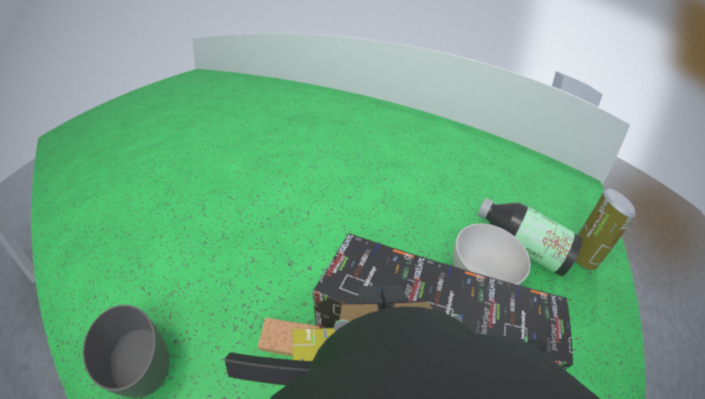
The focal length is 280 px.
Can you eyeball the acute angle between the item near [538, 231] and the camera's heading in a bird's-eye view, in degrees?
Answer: About 51 degrees.
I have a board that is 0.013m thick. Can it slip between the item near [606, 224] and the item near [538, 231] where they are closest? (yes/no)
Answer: Yes.
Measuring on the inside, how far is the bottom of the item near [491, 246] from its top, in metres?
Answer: About 0.041m.
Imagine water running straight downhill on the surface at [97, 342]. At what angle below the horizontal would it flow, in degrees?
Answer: About 84 degrees.
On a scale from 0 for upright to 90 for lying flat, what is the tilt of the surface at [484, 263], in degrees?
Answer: About 90 degrees.
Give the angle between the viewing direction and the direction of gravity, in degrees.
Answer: About 52 degrees.
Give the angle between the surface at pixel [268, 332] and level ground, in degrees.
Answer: About 0 degrees.
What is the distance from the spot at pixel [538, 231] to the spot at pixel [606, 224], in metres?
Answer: About 0.121m.
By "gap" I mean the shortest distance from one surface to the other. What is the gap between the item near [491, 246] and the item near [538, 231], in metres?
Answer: About 0.016m.
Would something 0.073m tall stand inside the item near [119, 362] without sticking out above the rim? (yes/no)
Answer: No.
